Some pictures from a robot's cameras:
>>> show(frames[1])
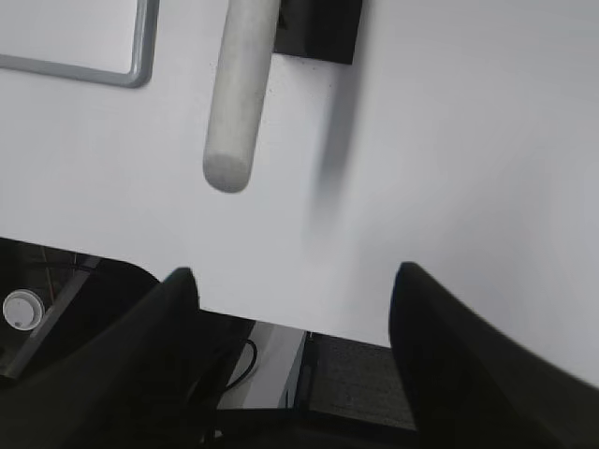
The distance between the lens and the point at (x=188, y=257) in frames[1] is 33.4 cm.
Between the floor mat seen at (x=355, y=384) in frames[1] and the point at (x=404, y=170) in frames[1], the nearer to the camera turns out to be the point at (x=404, y=170) in frames[1].
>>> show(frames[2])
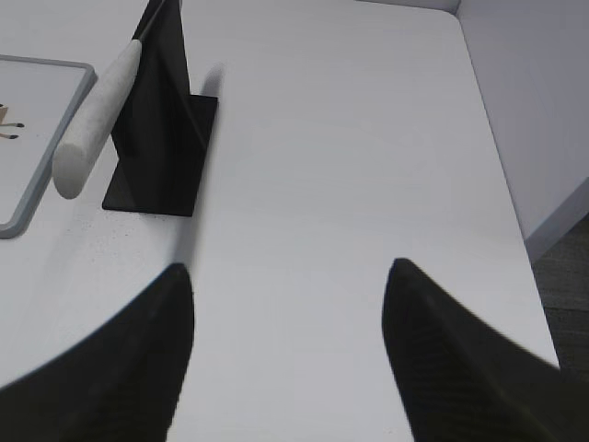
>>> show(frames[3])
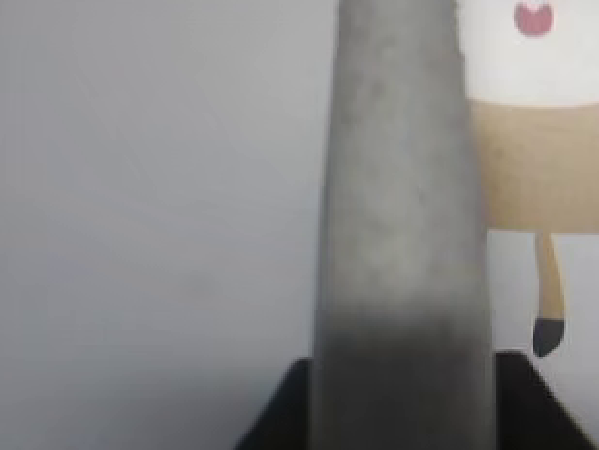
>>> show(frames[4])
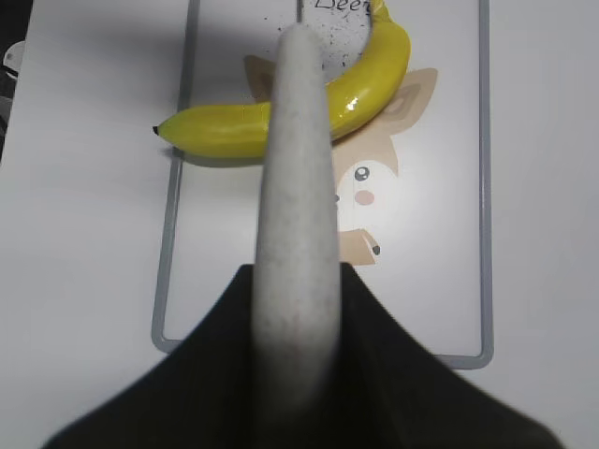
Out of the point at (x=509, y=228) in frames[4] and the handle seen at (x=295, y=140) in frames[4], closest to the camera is the handle seen at (x=295, y=140) in frames[4].
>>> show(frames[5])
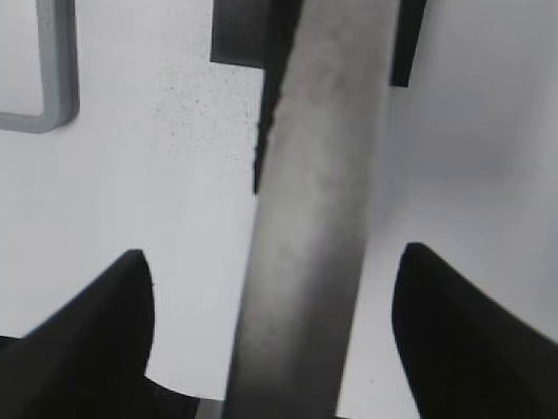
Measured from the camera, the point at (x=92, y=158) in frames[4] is 32.8 cm away.
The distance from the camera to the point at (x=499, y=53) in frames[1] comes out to 29.9 cm.
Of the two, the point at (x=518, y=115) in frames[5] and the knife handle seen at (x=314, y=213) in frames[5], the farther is the point at (x=518, y=115) in frames[5].
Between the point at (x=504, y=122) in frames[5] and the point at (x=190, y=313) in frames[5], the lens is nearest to the point at (x=504, y=122) in frames[5].
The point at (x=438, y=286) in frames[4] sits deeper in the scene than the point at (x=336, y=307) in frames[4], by 21.5 cm.
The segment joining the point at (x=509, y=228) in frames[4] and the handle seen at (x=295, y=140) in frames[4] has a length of 25.7 cm.
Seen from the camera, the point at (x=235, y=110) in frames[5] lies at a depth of 21.8 cm.
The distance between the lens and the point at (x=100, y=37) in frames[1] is 31.3 cm.
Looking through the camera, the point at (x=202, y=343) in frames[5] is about 27.9 cm away.
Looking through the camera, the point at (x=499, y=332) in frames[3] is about 17.0 cm away.
